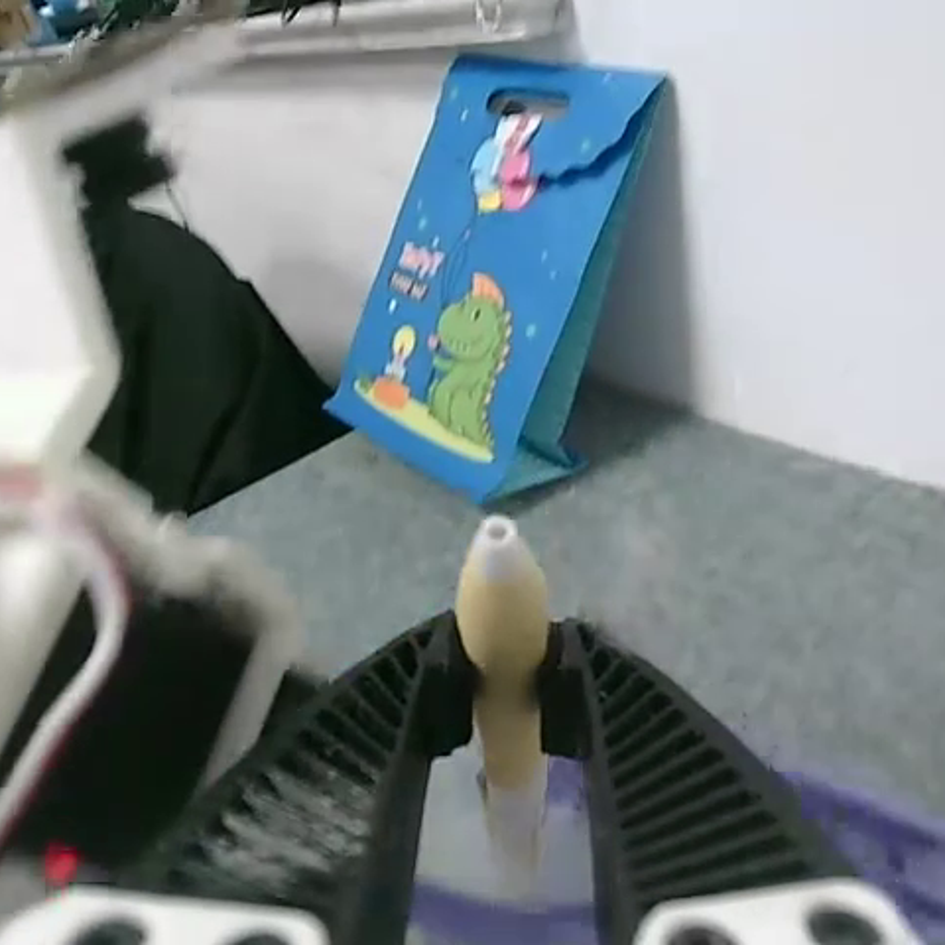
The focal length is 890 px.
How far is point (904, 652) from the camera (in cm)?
40.0
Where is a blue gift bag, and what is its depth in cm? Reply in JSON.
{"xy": [491, 276], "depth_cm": 58.9}
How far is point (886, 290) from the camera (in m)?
0.460
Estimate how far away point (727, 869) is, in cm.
8.1
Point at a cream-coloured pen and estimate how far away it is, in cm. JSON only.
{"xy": [503, 611], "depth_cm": 11.8}
